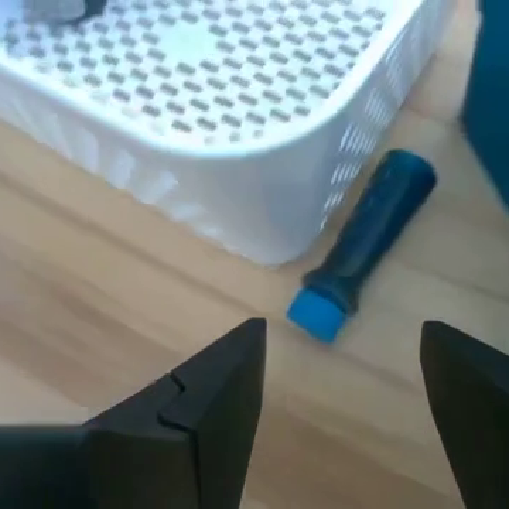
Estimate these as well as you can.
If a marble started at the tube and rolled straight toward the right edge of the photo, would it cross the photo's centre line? No.
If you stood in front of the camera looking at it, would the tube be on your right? No.
